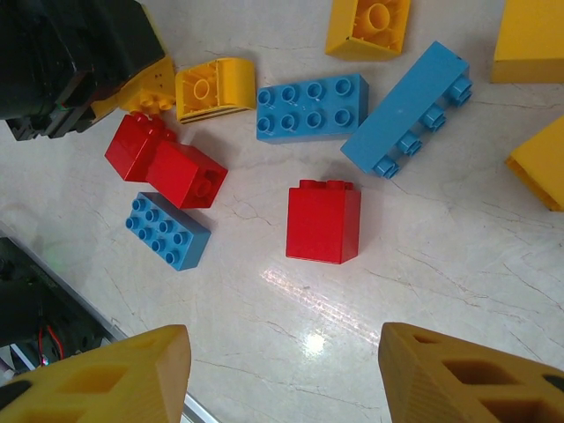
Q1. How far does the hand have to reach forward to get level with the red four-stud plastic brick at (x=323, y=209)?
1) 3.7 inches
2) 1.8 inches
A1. 1) 3.7 inches

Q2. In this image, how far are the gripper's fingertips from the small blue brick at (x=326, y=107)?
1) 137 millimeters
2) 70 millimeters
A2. 1) 137 millimeters

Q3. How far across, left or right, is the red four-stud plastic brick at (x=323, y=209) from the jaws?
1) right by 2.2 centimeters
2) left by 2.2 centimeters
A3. 1) right by 2.2 centimeters

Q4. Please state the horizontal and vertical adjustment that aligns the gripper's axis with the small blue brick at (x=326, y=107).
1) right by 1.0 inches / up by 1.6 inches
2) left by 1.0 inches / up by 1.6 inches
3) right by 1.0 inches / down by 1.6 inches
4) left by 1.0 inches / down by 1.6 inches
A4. 1) right by 1.0 inches / up by 1.6 inches

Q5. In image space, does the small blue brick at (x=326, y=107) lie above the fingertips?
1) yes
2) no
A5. 1) yes

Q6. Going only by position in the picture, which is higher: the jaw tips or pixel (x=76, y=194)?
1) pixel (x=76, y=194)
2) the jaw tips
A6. 1) pixel (x=76, y=194)

